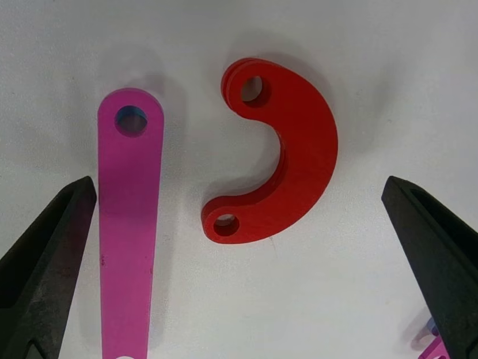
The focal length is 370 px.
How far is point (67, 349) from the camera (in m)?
0.172
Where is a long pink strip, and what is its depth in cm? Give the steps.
Position in the image: (128, 231)
Endpoints: (99, 231), (156, 231)
Apparent span = 156 - 99 = 57 px
Real span ≈ 2.0 cm
Distance = focal length · real span / apparent span = 370 · 2.0 / 57 = 13.0 cm
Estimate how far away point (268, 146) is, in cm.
13.4
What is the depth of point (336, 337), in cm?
19.7
